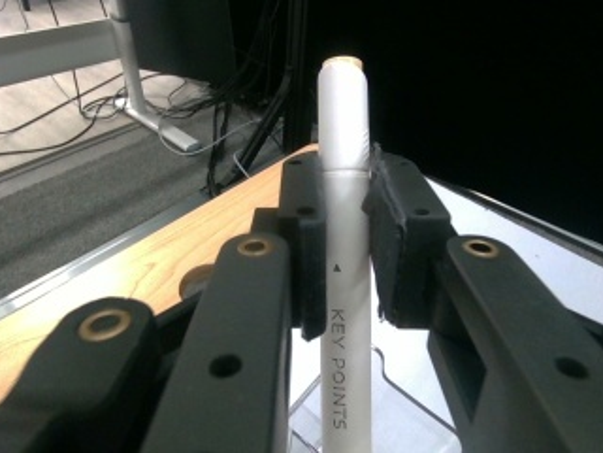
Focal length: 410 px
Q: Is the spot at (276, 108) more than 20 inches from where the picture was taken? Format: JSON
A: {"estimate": true}
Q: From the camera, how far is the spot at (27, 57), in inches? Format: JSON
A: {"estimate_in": 52.2}
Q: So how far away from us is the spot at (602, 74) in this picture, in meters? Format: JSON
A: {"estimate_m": 0.841}
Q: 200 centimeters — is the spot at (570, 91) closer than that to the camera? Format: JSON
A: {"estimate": true}
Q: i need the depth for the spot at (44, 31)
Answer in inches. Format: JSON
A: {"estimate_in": 52.0}
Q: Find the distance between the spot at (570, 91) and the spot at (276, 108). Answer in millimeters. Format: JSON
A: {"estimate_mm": 860}
